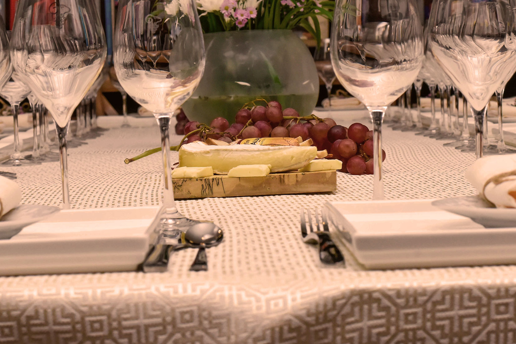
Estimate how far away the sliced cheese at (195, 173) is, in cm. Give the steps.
Edge pixels: (171, 172), (213, 172)
True span ~ 4.7 cm
Span in the image = 213 - 171 = 42 px
Focal length ~ 720 px
Depth = focal length * true span / span in the image = 720 * 4.7 / 42 = 80.6 cm
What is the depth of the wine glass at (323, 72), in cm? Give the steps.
Edge pixels: (321, 42), (329, 98)
True span ~ 14.0 cm
Span in the image = sqrt((329 - 321)**2 + (98 - 42)**2) = 57 px
Depth = focal length * true span / span in the image = 720 * 14.0 / 57 = 176.8 cm
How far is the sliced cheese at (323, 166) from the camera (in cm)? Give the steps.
Edge pixels: (298, 169), (342, 166)
True span ~ 5.0 cm
Span in the image = sqrt((342 - 298)**2 + (169 - 166)**2) = 44 px
Depth = focal length * true span / span in the image = 720 * 5.0 / 44 = 81.8 cm
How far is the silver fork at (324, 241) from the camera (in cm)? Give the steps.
Edge pixels: (306, 211), (330, 265)
True span ~ 4.7 cm
Span in the image = sqrt((330 - 306)**2 + (265 - 211)**2) = 59 px
Depth = focal length * true span / span in the image = 720 * 4.7 / 59 = 57.4 cm
